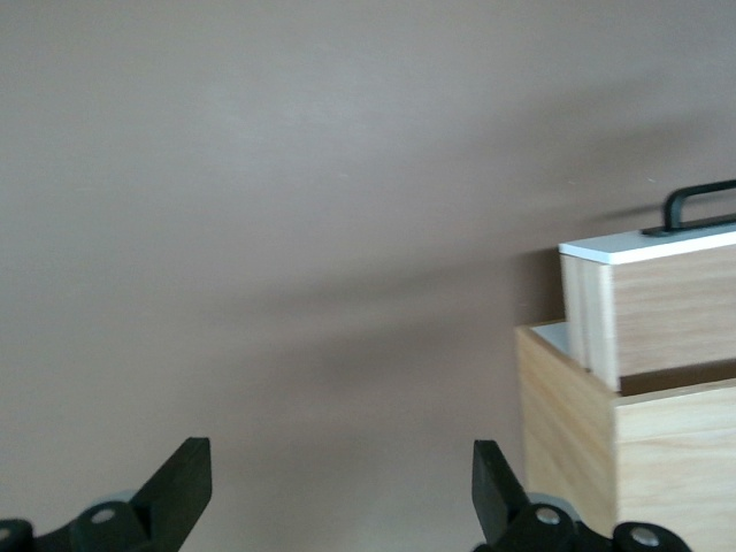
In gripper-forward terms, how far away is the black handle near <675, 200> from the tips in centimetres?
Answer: Close to 21.2 cm.
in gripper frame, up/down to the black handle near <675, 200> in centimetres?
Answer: Moving 11.1 cm up aligns it.
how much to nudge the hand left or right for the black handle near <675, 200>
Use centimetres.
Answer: 26.1 cm right.
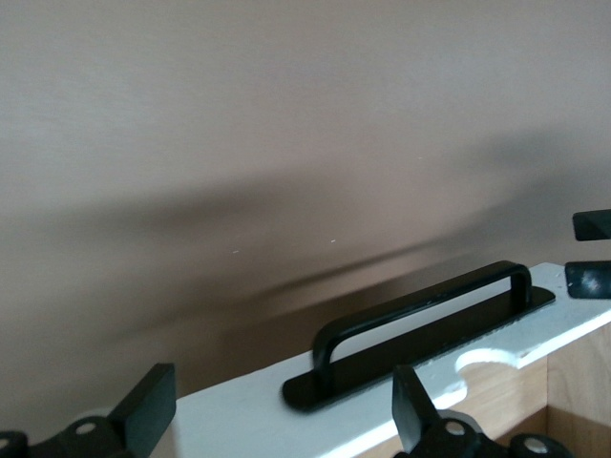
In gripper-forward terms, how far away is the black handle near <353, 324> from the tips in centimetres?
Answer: Close to 6.0 cm.
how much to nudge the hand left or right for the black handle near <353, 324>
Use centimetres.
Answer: 3.8 cm right.
